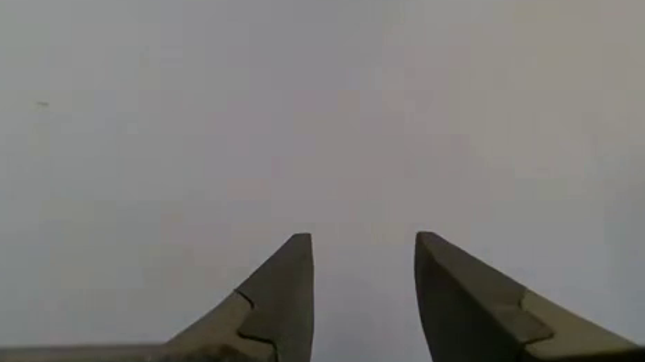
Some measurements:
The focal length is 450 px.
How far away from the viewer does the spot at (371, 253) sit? About 150 millimeters.
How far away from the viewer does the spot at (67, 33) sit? About 164 millimeters.
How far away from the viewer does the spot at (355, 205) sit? About 158 millimeters.
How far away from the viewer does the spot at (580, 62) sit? About 234 millimeters.
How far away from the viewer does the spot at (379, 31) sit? About 207 millimeters.
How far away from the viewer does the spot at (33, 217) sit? About 128 millimeters.
